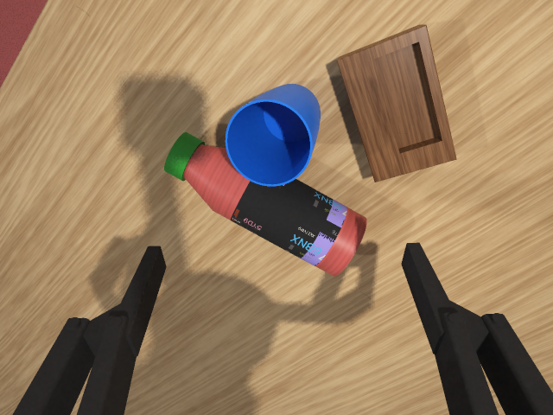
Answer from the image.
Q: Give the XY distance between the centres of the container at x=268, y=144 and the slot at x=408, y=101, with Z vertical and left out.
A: 7.1 cm
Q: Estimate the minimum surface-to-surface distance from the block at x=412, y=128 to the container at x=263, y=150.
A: 1.9 cm
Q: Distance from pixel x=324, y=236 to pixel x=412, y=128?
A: 8.3 cm
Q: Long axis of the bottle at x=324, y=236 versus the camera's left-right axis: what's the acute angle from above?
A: 27°
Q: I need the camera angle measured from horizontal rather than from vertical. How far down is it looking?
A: 62°
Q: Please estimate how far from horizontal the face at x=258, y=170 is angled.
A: 89°
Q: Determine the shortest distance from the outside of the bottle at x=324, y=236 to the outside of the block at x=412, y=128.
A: 2.6 cm
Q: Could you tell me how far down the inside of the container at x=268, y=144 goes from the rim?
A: 7.1 cm
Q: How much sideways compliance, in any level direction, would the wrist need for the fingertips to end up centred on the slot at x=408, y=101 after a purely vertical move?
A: 7.9 cm
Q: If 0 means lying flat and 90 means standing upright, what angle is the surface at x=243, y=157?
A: 89°
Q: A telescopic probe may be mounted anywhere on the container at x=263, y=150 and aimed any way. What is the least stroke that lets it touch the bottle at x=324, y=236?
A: 1.1 cm
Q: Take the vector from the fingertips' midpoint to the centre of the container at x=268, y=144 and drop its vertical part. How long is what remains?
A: 4.3 cm
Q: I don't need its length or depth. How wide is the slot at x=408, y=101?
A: 2.4 cm
